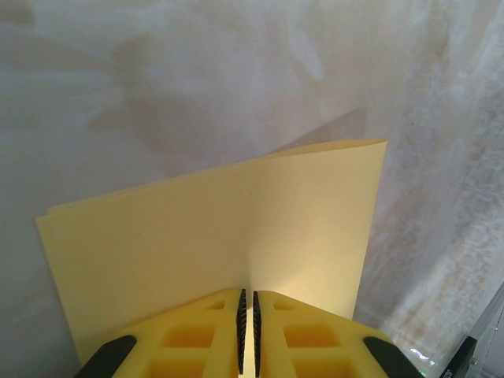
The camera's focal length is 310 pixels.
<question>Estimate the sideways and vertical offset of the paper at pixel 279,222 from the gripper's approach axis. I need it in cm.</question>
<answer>0.9 to the right, then 2.2 up</answer>
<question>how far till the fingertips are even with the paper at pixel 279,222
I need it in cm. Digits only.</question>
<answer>1.1</answer>
